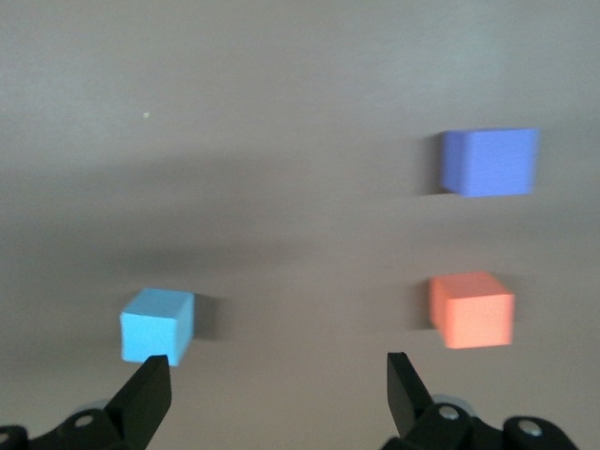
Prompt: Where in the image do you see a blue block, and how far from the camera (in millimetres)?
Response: (156, 326), 389 millimeters

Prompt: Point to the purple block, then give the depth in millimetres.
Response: (489, 161), 328 millimeters

